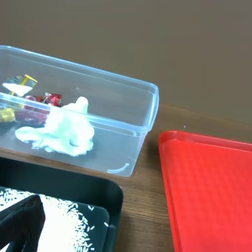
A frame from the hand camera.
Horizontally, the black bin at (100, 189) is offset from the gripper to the left.
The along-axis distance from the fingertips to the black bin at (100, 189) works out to 6 in.
